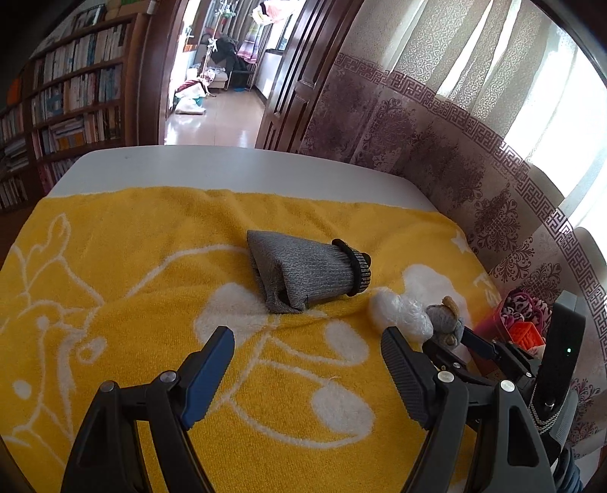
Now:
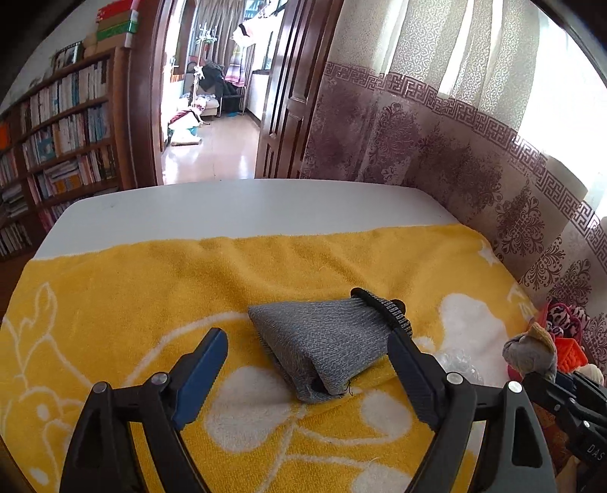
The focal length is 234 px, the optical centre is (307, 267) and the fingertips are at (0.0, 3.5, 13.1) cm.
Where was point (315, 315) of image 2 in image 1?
[295, 242]
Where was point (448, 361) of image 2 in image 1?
[400, 302]
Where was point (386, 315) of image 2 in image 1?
[352, 259]
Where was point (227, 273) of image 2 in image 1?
[228, 215]
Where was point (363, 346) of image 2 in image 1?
[325, 273]
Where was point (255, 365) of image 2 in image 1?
[242, 284]
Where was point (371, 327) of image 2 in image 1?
[338, 262]
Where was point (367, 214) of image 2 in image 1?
[353, 190]
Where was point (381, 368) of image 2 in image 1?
[346, 301]
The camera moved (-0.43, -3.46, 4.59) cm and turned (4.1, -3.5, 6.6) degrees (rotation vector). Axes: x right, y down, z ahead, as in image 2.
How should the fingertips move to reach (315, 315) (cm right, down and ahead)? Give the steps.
Match in image 1: (295, 242)
Lens distortion: small
Without the rotation = (295, 242) rotated by (-4.1, 3.5, -6.6) degrees = (307, 260)
Parallax in y = 260 - 315 = -55 px
Pixels from centre = 260 - 267 = -7 px
Depth = (focal length · move down - pixels from centre · move ahead) / parallax = (234 · (-3.46) - (-7) · 4.59) / (-55) = (-809.64 - (-32.13)) / (-55) = -777.51 / (-55) = 14.1 cm
Right of the camera = (x - centre x) · depth / focal length = (315 - 307) · 14.1 / 234 = 0.5 cm
Down from the camera = (y - centre y) · depth / focal length = (315 - 267) · 14.1 / 234 = 2.9 cm
From the fingertips = (right, down, depth) - fingertips = (0.5, 2.9, 14.1) - (0.0, 3.5, 13.1) = (0.5, -0.6, 1.0) cm
Between the fingers? maybe
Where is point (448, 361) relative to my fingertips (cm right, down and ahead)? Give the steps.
Match in image 1: (400, 302)
Lens distortion: too large to triangulate
Depth by eye ≈ 13.9 cm
Right of the camera ≈ 10.4 cm
Down from the camera ≈ 7.0 cm
From the fingertips = (right, down, depth) - fingertips = (10.4, 7.0, 13.9) - (0.0, 3.5, 13.1) = (10.4, 3.5, 0.8) cm
Between the fingers? no
